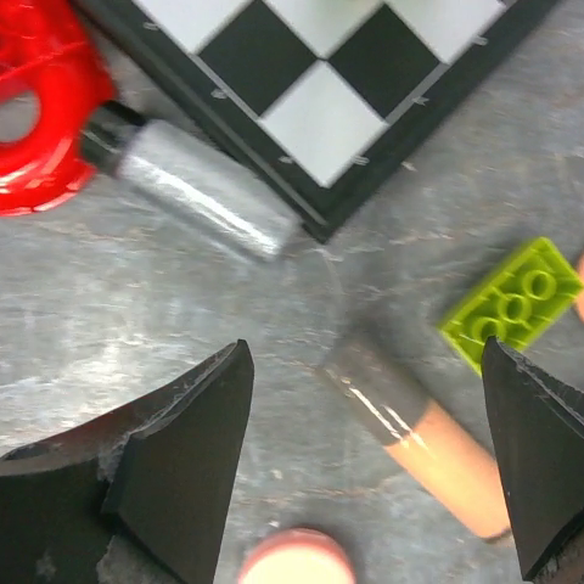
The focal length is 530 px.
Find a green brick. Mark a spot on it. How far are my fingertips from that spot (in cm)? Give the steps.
Where the fingertips would meet: at (366, 353), depth: about 15.0 cm
Green brick: at (516, 303), depth: about 24.1 cm
Forward = object depth - fingertip depth = 24.1 - 15.0 = 9.1 cm
Right of the fingertips: about 6.8 cm
Down from the fingertips: about -1.2 cm
Total distance = sqrt(forward^2 + right^2 + down^2) = sqrt(9.1^2 + 6.8^2 + (-1.2)^2) = 11.4 cm
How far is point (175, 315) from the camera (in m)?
0.24
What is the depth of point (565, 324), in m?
0.26
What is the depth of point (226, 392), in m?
0.12
